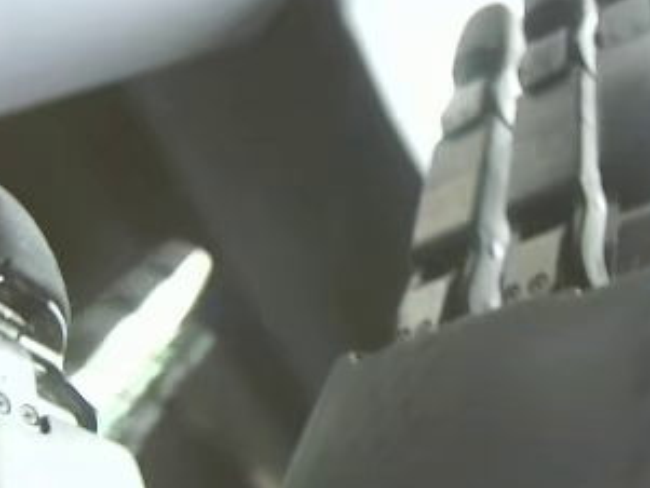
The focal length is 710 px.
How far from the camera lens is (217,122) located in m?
0.96

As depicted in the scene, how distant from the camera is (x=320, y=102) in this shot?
3.032 feet

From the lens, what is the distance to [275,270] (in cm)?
97.4

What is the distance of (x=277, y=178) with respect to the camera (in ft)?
3.12

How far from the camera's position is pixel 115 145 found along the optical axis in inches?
38.78

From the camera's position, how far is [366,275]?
95.0cm

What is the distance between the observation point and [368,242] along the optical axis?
94.1cm
